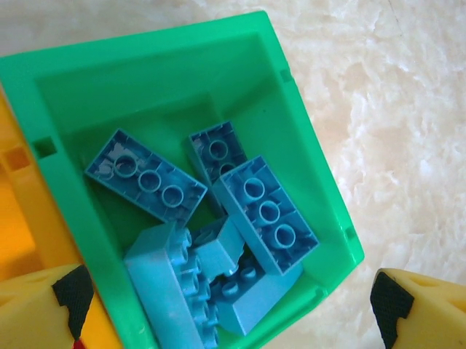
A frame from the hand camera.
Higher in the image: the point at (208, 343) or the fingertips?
The fingertips are higher in the image.
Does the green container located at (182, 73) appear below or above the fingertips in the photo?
In the photo, the green container located at (182, 73) is above the fingertips.
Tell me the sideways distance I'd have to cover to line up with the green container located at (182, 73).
2.6 cm to the left to line up with the green container located at (182, 73).
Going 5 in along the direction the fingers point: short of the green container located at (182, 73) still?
nope
